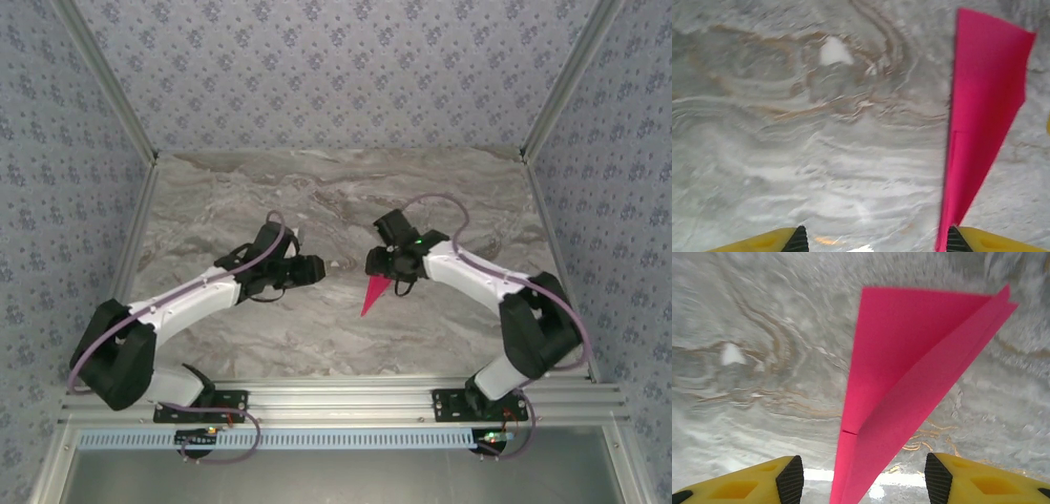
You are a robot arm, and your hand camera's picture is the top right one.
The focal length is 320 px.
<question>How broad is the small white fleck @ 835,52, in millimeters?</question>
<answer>18 mm</answer>
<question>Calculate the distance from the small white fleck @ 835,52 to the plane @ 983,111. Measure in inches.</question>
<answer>5.5 in</answer>
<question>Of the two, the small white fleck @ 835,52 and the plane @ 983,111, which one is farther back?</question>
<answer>the plane</answer>
